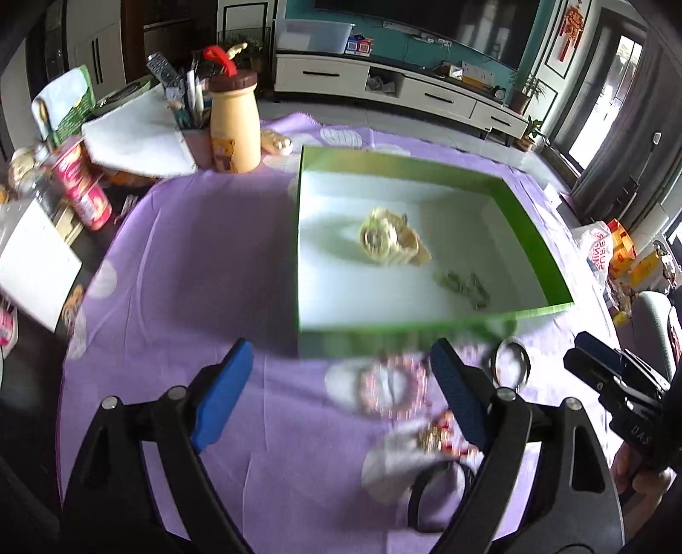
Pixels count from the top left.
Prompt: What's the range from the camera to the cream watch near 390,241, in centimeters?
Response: 24.6 cm

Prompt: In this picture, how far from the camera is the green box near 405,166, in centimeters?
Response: 28.7 cm

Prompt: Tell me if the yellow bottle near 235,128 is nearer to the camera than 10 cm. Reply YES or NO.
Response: NO

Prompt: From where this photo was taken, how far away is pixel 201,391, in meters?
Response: 0.070 m

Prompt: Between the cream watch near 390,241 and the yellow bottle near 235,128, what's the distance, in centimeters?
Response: 23.6 cm

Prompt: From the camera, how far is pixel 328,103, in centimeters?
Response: 156.9 cm

